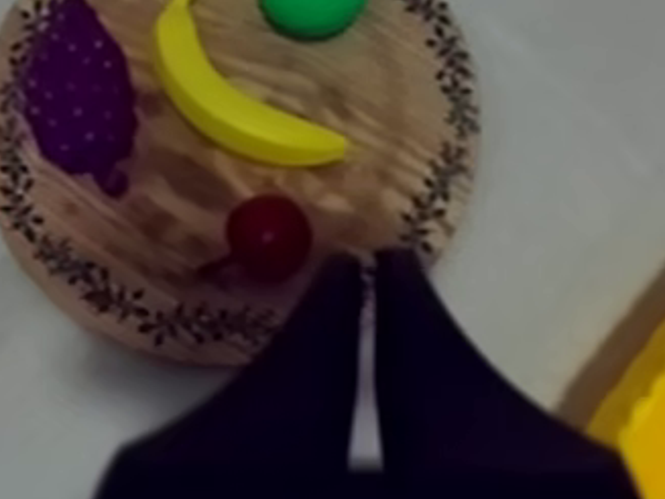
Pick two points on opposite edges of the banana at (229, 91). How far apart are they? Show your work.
True size ≈ 12.1 cm
Edges: (158, 18), (302, 166)
Size in pixels = √((302 - 158)² + (166 - 18)²) = 206 px
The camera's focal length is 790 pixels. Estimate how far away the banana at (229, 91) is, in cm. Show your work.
Distance = focal length × true size / size in pixels = 790 × 12.1 / 206 = 46.4 cm
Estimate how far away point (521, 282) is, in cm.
46.7
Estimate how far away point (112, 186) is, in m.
0.403
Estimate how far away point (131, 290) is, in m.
0.413
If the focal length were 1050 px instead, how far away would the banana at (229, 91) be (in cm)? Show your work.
Distance = focal length × true size / size in pixels = 1050 × 12.1 / 206 = 61.7 cm
